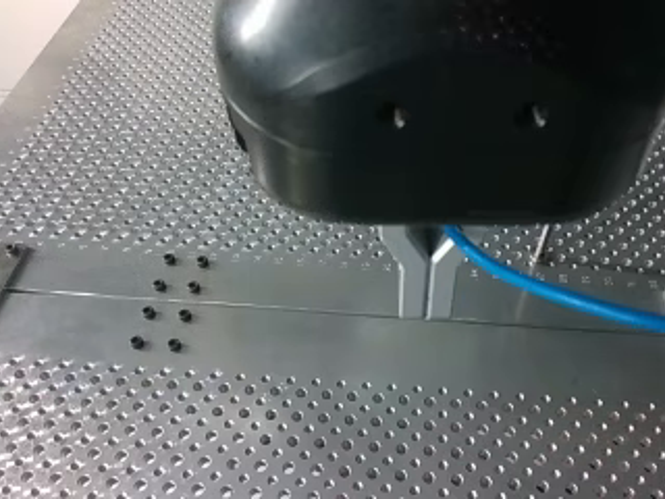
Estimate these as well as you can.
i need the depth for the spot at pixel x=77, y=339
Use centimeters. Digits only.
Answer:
53.2
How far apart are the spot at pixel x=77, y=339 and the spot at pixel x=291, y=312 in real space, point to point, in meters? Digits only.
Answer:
0.174
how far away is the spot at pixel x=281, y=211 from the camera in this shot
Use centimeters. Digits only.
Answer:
62.8
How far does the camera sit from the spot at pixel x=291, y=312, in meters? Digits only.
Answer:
0.543
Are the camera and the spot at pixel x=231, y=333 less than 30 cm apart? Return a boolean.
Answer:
False
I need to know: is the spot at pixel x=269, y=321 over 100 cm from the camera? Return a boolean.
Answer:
False
